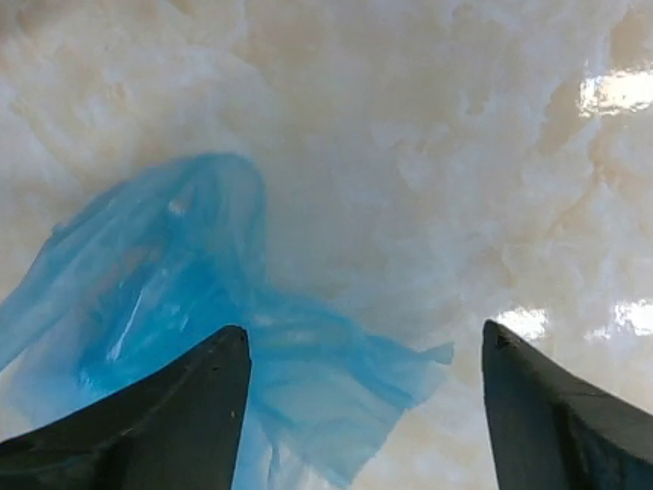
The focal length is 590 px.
Question: distance camera the surface at <26, 253>
(A) 53.7 cm
(B) 29.4 cm
Answer: B

Question: What depth would a depth sensor at the camera report for the surface at <475, 457>?
(A) 26.6 cm
(B) 56.9 cm
(C) 260.1 cm
(D) 121.7 cm
Answer: A

Question: Distance of the surface at <235, 377> relative to the surface at <26, 253>?
(A) 30.4 cm
(B) 45.4 cm
(C) 20.4 cm
Answer: C

Question: Tell me the depth offset from the surface at <235, 377> to the surface at <310, 469>.
(A) 4.6 cm
(B) 16.2 cm
(C) 8.6 cm
Answer: B

Question: What's the camera's distance to the surface at <587, 41>?
(A) 18.9 cm
(B) 37.3 cm
(C) 9.6 cm
(D) 4.9 cm
Answer: A

Question: At what distance from the camera does the surface at <74, 239> appear?
(A) 28.2 cm
(B) 53.5 cm
Answer: A

